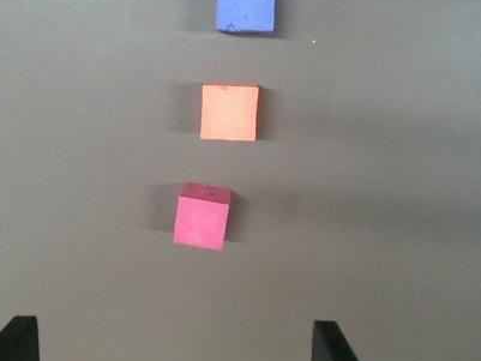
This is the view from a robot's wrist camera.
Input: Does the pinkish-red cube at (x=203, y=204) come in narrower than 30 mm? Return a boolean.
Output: false
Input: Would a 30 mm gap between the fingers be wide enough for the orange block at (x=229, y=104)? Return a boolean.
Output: false
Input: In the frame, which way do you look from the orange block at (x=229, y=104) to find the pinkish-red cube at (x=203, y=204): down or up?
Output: down
